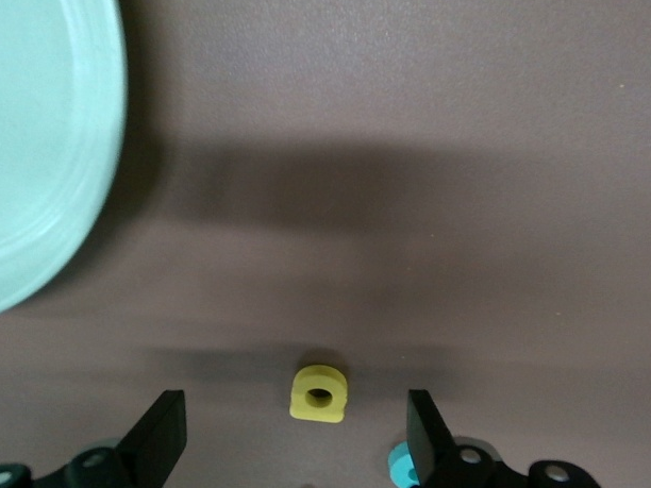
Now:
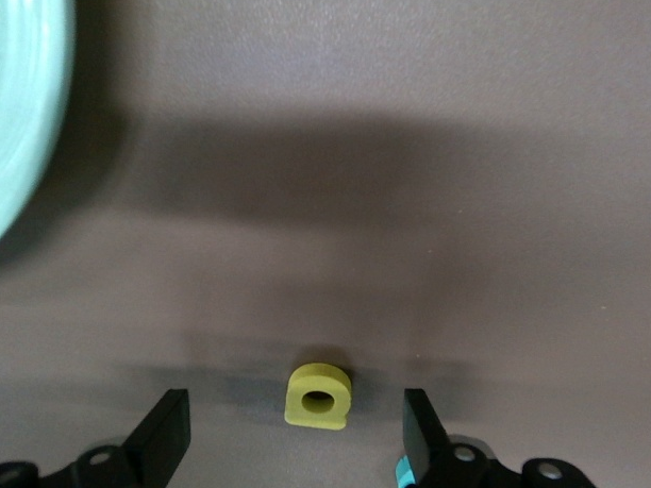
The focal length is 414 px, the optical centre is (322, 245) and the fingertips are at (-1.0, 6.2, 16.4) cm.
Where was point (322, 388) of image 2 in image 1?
[322, 386]
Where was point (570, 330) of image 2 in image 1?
[542, 324]
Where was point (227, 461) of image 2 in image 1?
[239, 452]
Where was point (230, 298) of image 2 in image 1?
[247, 301]
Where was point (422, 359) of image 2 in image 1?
[413, 354]
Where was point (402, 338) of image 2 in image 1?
[393, 336]
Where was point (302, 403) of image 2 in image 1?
[305, 399]
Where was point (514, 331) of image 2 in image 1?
[492, 326]
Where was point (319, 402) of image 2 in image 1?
[320, 398]
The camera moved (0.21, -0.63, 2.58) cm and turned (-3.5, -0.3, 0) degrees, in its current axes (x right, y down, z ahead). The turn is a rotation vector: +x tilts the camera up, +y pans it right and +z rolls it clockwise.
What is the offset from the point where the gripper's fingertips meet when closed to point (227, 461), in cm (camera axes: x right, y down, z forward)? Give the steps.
Same point in image 1: (239, 452)
Lens distortion: small
Corrected for the turn = (239, 452) rotated by (3.5, 0.3, 0) degrees = (244, 421)
Disparity in y = 421 − 461 = -40 px
Pixels from centre = 421 − 245 = 176 px
Depth = (focal length × move down − pixels from centre × move ahead) / disparity = (414 × (-0.63) − 176 × 2.58) / (-40) = (-260.82 − 454.08) / (-40) = -714.9 / (-40) = 17.9 cm
Right of the camera = (x − centre x) × depth / focal length = (227 − 322) × 17.9 / 414 = -4.1 cm
Down from the camera = (y − centre y) × depth / focal length = (461 − 245) × 17.9 / 414 = 9.3 cm
From the fingertips = (right, down, depth) − fingertips = (-4.1, 9.3, 17.9) − (-1.0, 6.2, 16.4) = (-3.1, 3.1, 1.5) cm
Would the fingertips close on that exact spot? no
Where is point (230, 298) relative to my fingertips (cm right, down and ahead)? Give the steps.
Same point in image 1: (247, 301)
Lens distortion: small
Corrected for the turn = (247, 301) rotated by (3.5, 0.3, 0) degrees = (250, 275)
Disparity in y = 275 − 298 = -23 px
Pixels from centre = 275 − 245 = 30 px
Depth = (focal length × move down − pixels from centre × move ahead) / disparity = (414 × (-0.63) − 30 × 2.58) / (-23) = (-260.82 − 77.4) / (-23) = -338.22 / (-23) = 14.7 cm
Right of the camera = (x − centre x) × depth / focal length = (230 − 322) × 14.7 / 414 = -3.3 cm
Down from the camera = (y − centre y) × depth / focal length = (298 − 245) × 14.7 / 414 = 1.9 cm
From the fingertips = (right, down, depth) − fingertips = (-3.3, 1.9, 14.7) − (-1.0, 6.2, 16.4) = (-2.3, -4.3, -1.7) cm
Would the fingertips close on that exact spot? no
